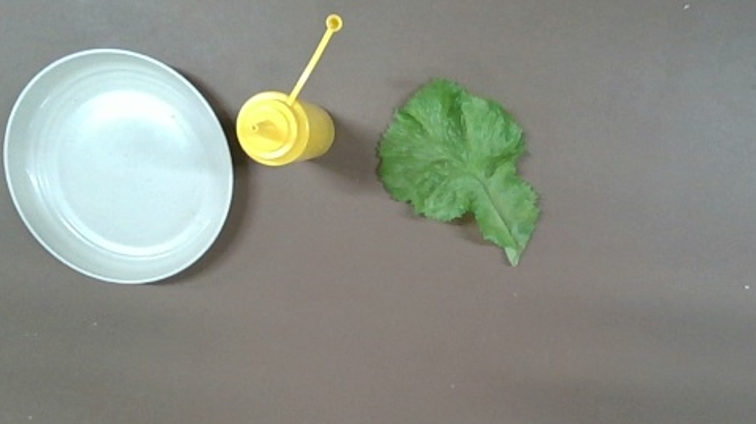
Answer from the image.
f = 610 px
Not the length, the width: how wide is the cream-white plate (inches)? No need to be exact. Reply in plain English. Just about 8 inches.
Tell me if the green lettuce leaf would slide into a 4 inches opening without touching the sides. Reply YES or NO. NO
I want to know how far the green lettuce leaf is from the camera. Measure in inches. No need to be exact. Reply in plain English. About 20 inches from the camera.
